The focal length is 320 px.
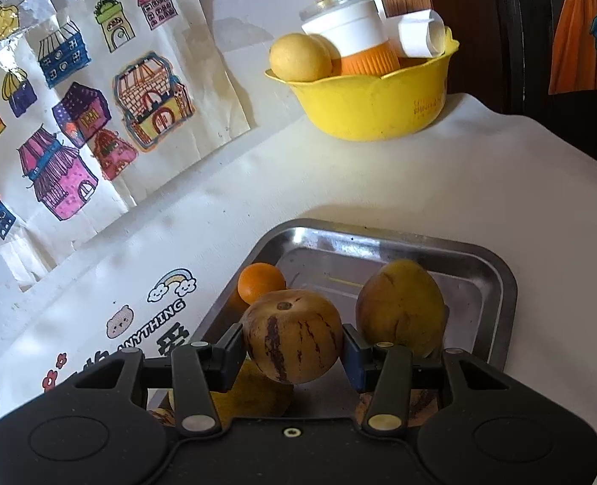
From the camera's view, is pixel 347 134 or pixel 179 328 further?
pixel 347 134

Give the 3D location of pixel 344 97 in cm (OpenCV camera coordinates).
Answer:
(4.4, -13.8, 27.7)

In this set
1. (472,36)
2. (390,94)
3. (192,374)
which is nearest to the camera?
(192,374)

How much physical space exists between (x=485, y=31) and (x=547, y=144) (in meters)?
0.331

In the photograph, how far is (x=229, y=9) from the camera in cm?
31.2

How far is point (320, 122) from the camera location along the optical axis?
33.2cm

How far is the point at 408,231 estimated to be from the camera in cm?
22.8

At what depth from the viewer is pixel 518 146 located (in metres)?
0.248

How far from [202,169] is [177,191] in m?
0.042

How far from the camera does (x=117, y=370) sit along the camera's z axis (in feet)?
0.228

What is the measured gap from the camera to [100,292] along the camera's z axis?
30.9 cm

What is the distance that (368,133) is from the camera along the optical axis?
308mm

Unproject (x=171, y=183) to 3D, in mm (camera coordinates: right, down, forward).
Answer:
(-157, -74, 367)

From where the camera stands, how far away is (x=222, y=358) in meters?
0.099

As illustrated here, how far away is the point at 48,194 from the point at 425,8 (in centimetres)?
51.8

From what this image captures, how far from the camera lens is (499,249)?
188 mm

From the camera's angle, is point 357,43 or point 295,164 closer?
point 357,43

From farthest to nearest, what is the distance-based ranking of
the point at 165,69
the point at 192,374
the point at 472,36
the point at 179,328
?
1. the point at 472,36
2. the point at 165,69
3. the point at 179,328
4. the point at 192,374

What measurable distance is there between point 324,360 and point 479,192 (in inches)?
7.86

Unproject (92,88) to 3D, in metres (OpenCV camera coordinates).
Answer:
(-0.220, -0.170, 0.260)

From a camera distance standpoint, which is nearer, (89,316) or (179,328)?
(179,328)

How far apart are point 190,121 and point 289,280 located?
24.1 centimetres

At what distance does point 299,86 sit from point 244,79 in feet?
0.402
